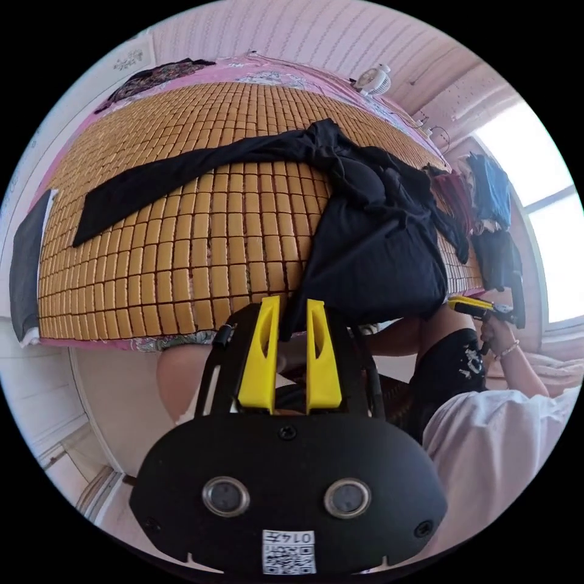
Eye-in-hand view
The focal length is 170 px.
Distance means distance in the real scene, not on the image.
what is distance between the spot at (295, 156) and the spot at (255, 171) 4.5 in
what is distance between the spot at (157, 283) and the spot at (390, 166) 29.3 in
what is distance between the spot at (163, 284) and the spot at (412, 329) 35.3 in
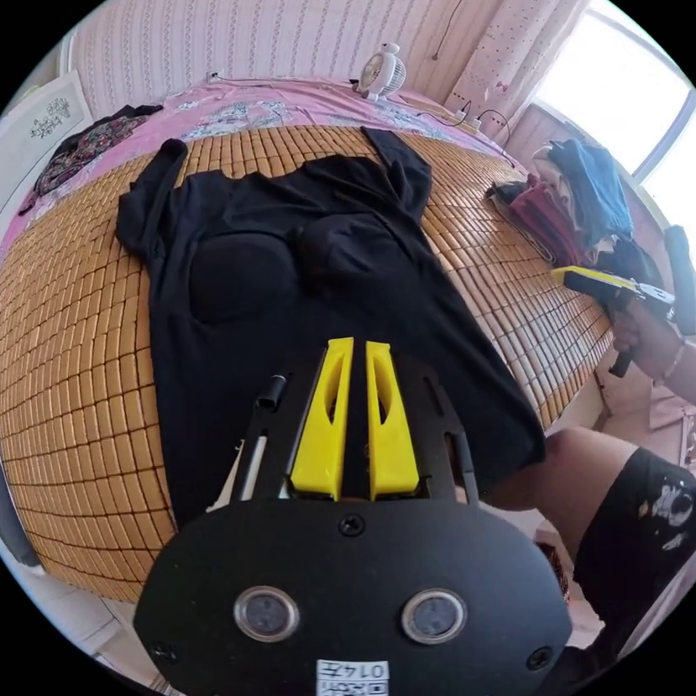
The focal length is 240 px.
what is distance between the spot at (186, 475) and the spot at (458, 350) 17.4 in
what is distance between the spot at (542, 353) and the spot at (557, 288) 12.1 in
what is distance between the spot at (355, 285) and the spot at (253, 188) 13.9 in
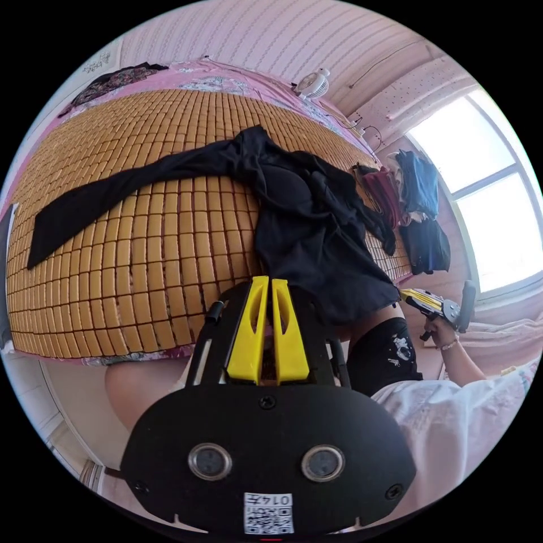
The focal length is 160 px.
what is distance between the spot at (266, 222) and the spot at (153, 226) 10.3 in
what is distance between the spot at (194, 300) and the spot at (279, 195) 13.1 in
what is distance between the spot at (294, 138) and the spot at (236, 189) 20.4 in
